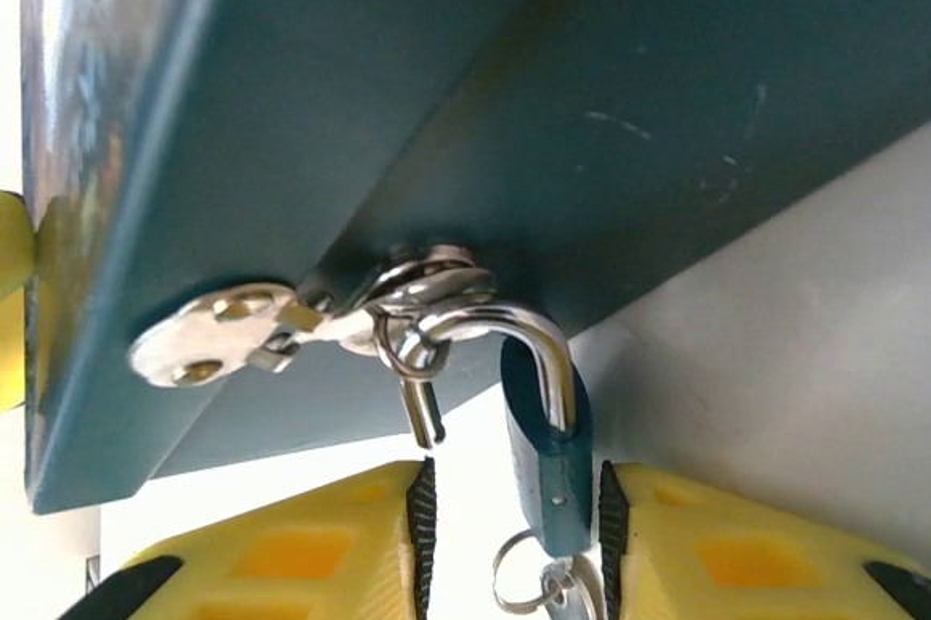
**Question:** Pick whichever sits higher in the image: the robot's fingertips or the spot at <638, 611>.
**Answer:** the robot's fingertips

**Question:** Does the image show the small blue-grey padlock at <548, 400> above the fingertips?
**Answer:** yes

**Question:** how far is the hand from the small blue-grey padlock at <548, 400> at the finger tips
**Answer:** 0.8in

